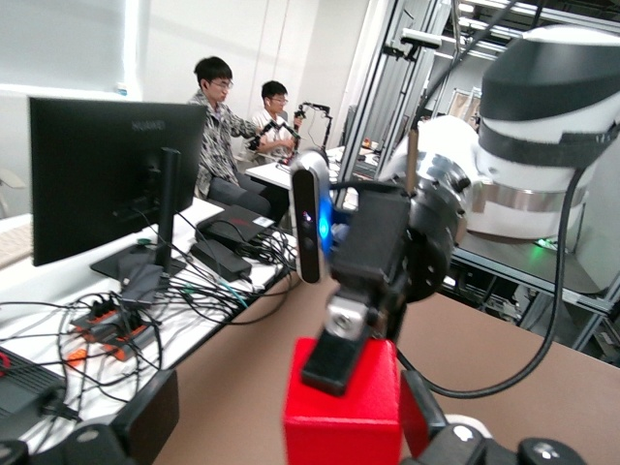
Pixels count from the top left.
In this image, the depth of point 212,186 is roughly 2488 mm.
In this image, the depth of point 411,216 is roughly 287 mm.
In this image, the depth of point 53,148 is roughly 669 mm.
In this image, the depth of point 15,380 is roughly 561 mm.
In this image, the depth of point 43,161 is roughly 657 mm.
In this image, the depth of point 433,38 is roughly 1034 mm.
